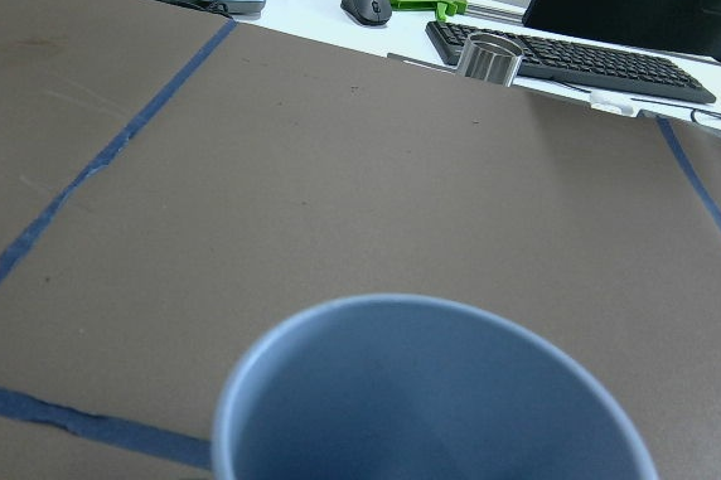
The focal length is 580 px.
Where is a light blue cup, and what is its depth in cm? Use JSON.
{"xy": [368, 386], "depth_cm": 15.2}
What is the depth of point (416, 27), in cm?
93.1
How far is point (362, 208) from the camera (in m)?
0.343
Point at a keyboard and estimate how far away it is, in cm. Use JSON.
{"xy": [625, 71], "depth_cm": 89.9}
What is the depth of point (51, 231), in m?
0.278
